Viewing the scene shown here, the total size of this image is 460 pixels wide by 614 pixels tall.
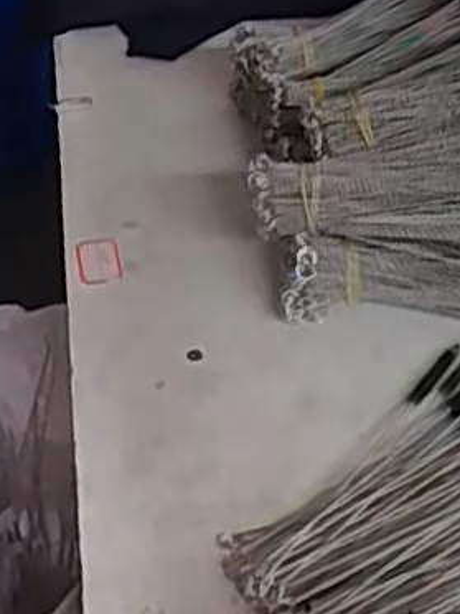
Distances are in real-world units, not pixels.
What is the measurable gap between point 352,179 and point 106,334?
159mm

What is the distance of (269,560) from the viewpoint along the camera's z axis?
46.6cm

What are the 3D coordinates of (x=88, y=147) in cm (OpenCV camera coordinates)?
(-9.3, -10.4, 68.4)

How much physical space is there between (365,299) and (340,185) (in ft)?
0.210

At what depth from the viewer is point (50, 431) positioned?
32.33 inches

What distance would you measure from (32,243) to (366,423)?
3.741ft

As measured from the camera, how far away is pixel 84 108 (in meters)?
0.720

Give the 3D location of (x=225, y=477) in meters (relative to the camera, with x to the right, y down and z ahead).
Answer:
(-0.002, 0.082, 0.514)

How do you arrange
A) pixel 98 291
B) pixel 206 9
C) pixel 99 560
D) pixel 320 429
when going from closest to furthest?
pixel 99 560
pixel 320 429
pixel 98 291
pixel 206 9

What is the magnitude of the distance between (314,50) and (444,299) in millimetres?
191

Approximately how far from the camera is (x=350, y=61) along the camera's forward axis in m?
0.647

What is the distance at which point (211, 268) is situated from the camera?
618mm

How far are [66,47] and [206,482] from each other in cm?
40.6

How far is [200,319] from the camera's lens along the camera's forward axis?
0.587 meters

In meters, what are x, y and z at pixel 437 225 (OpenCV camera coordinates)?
(0.110, -0.043, 0.553)

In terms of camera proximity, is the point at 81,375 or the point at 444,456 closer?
the point at 444,456

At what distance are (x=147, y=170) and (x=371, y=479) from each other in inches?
10.50

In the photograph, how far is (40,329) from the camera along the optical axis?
0.802 m

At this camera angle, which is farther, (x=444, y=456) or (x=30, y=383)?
(x=30, y=383)

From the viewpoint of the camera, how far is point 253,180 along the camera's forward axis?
0.561 meters

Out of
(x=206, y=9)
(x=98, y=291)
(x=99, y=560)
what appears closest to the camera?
(x=99, y=560)

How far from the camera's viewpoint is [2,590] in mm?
768

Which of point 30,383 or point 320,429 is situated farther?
point 30,383
